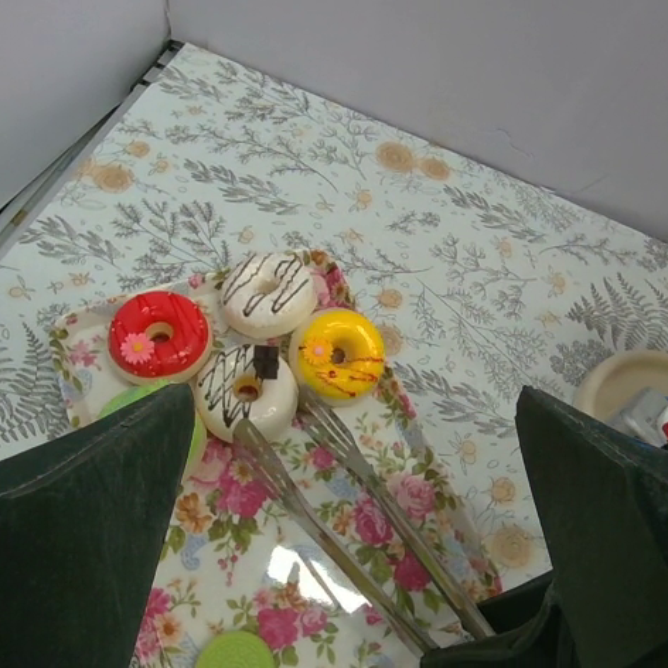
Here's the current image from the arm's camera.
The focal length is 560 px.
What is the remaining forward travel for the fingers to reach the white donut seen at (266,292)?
7.7 inches from the fingertips.
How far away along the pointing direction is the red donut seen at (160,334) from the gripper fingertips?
6.0 inches.
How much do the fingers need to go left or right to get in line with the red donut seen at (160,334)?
5.2 inches to the left, roughly.
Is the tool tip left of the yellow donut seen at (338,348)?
no
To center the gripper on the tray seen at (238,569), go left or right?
Hmm, left.
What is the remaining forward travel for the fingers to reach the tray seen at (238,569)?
0.9 inches from the fingertips.
